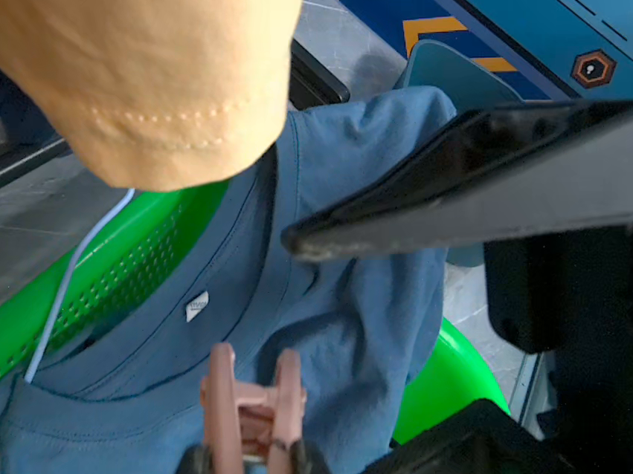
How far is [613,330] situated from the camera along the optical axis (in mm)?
137

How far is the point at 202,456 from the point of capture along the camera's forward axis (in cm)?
8.9

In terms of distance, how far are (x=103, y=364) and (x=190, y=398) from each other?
5.2cm

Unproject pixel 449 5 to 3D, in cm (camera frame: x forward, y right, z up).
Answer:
(68.8, 17.9, 30.0)

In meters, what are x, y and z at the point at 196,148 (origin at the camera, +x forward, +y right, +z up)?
(0.102, -0.026, 0.018)

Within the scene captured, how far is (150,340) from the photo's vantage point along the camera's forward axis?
26.6cm

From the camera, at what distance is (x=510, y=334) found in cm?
17.1

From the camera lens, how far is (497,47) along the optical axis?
690mm

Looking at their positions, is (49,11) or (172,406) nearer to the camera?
(49,11)

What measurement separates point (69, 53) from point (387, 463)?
0.134 m

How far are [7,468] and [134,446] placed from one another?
0.190 ft

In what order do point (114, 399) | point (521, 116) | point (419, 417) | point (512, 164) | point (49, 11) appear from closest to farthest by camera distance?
point (49, 11)
point (512, 164)
point (521, 116)
point (114, 399)
point (419, 417)

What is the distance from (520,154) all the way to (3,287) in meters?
0.323

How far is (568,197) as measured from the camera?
0.353 ft

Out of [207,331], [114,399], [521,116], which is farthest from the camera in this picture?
[207,331]

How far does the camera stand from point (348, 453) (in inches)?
11.77

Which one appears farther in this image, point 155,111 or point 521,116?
point 521,116

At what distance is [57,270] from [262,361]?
5.33 inches

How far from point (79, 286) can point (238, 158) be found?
18.0 cm

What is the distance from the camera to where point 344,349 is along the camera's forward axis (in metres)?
0.315

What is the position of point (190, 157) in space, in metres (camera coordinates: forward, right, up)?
(0.103, -0.027, 0.016)

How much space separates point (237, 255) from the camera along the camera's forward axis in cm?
29.7

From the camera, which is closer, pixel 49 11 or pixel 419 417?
pixel 49 11
